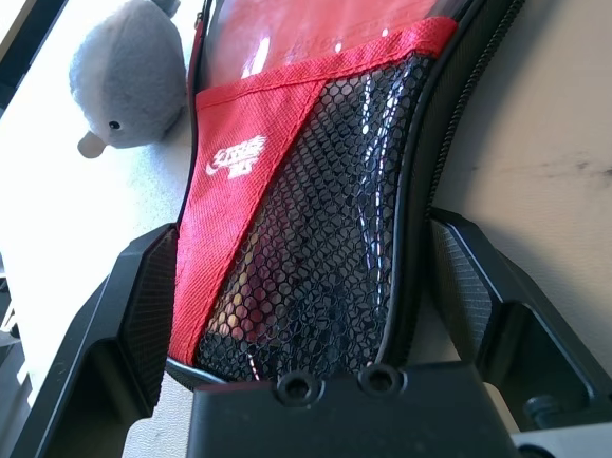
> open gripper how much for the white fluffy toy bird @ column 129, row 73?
~6.0 centimeters
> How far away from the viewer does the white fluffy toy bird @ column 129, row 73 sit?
~21.3 centimeters
